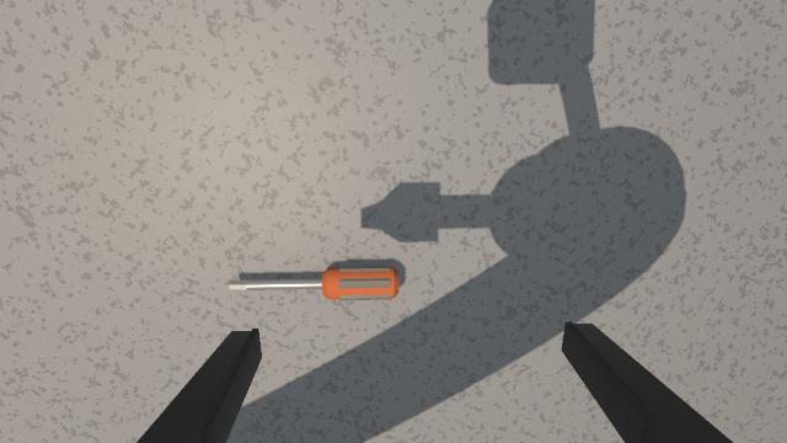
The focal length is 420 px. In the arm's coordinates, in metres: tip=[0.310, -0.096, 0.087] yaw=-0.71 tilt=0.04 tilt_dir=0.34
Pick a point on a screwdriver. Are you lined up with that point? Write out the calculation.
Screwdriver: at (336, 283)
Going straight down, the gripper lands at: (393, 228)
Error right in the image ≈ -0.033 m
Error up in the image ≈ -0.026 m
Image right, in the arm's axes = (cos(yaw), sin(yaw)) = (cos(-0.71), sin(-0.71)) = (0.758, -0.652)
Image up, in the arm's axes = (-sin(yaw), cos(yaw)) = (0.652, 0.758)
Move = error right × image right + error up × image up = -0.033 × (0.758, -0.652) + (-0.026) × (0.652, 0.758) = (-0.042, 0.002) m
New position = tip + move = (0.310, -0.096) + (-0.042, 0.002) = (0.268, -0.094) m
Distance to move = √((-0.042)² + 0.002²) = 0.042 m
Lined up (within 0.02 m)? 0.042 ≥ 0.02, so no
